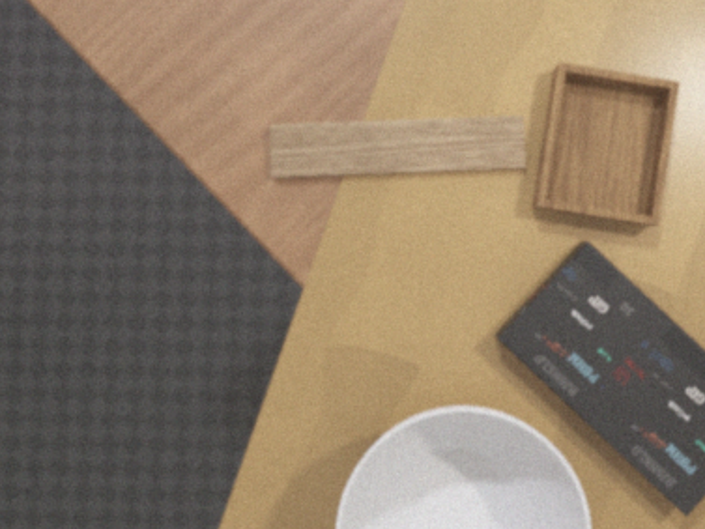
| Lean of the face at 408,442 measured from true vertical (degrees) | 35° |
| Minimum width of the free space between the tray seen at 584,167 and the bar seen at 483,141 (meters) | 0.007 meters |
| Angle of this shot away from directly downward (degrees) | 5° |
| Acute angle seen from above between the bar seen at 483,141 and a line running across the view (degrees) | 2° |
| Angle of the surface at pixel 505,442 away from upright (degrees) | 37° |
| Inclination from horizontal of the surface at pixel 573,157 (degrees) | 0° |
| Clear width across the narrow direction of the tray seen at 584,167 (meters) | 0.053 meters |
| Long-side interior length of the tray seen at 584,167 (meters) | 0.065 meters |
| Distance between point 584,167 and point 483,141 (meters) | 0.054 meters |
